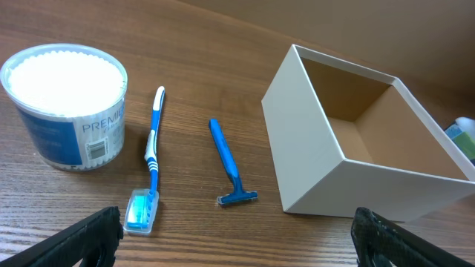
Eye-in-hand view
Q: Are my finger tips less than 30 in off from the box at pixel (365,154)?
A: Yes
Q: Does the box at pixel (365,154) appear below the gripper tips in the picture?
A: No
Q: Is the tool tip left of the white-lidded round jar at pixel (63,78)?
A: No
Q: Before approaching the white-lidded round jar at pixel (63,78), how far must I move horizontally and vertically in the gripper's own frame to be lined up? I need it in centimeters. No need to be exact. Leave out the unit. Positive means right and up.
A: [-13, 3]
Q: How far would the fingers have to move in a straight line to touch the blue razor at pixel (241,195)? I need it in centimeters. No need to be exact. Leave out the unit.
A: 16
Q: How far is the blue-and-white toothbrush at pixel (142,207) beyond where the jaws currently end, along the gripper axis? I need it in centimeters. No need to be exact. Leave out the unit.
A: 9
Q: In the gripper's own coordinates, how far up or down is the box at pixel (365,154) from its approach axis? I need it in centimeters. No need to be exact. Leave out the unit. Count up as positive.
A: -13
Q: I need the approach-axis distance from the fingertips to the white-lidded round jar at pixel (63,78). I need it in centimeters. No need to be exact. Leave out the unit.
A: 11
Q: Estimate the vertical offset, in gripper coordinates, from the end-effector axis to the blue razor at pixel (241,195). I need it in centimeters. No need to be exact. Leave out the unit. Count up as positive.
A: -10
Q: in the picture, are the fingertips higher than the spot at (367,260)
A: Yes
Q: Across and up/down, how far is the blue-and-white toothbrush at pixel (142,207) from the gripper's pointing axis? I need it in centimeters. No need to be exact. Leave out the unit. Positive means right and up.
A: [-8, -8]
